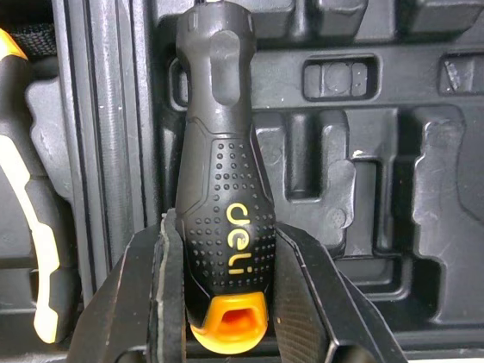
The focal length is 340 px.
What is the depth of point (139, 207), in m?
0.099
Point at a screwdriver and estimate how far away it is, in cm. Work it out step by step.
Location: (224, 202)
Edge pixels: (179, 181), (265, 174)
Size in pixels = sqrt((265 - 179)^2 + (181 - 174)^2) = 86 px
Physical size ≈ 2.2 cm
Distance from the camera = focal length * physical size / size in pixels = 340 * 2.2 / 86 = 8.7 cm
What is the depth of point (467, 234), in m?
0.107
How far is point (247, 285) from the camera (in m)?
0.079
